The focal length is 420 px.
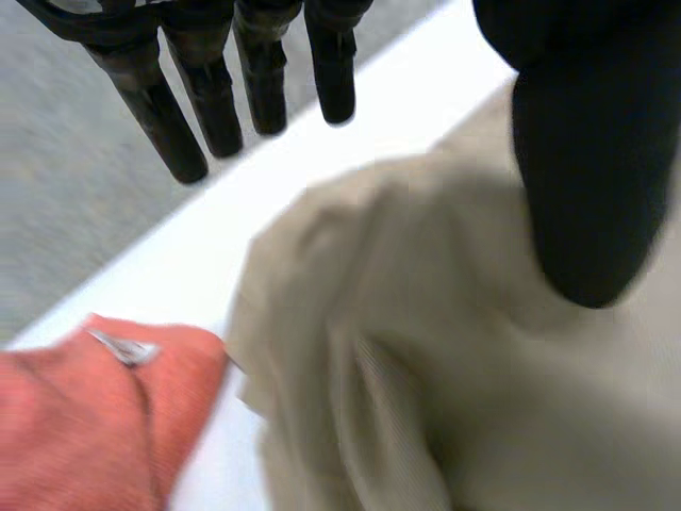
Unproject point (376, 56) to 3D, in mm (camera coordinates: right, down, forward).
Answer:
(53, -307, 632)

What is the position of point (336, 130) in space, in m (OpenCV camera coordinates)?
(-0.006, -0.153, 0.496)

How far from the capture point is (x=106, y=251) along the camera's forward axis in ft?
1.764

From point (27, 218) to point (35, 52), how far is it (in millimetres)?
182

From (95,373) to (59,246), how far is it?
0.311 meters

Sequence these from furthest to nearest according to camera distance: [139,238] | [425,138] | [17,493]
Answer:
[139,238], [425,138], [17,493]

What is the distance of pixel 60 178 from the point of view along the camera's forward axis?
484mm

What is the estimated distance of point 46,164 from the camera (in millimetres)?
473

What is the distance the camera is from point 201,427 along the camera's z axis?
248mm

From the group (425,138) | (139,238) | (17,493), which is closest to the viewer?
(17,493)

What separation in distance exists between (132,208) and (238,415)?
15.43 inches

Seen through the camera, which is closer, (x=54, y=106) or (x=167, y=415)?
(x=167, y=415)

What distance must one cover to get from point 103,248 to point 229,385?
0.369 meters

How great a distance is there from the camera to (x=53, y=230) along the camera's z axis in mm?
499

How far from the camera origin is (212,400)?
25.8 centimetres

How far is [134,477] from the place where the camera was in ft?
0.717

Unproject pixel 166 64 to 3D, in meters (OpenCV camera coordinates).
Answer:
(-0.212, -0.236, 0.502)

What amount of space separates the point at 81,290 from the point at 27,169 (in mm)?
155

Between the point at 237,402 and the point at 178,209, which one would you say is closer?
the point at 237,402

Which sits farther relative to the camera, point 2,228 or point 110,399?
point 2,228

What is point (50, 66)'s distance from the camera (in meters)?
0.446

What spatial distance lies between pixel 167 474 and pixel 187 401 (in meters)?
0.040

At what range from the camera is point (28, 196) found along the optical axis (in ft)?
1.558
